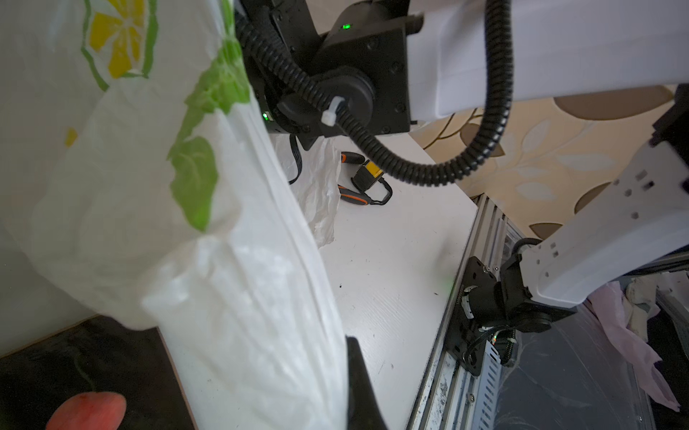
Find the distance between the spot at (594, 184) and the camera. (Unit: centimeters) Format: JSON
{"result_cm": 50.0}

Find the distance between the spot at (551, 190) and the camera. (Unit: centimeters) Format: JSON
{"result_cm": 54.8}

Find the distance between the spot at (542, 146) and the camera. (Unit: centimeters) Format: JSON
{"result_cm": 51.3}

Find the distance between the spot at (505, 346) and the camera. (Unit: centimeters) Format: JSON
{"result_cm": 42.8}

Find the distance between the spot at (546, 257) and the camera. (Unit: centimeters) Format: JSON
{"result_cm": 27.5}

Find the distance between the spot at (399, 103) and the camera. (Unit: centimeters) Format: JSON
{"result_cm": 13.8}

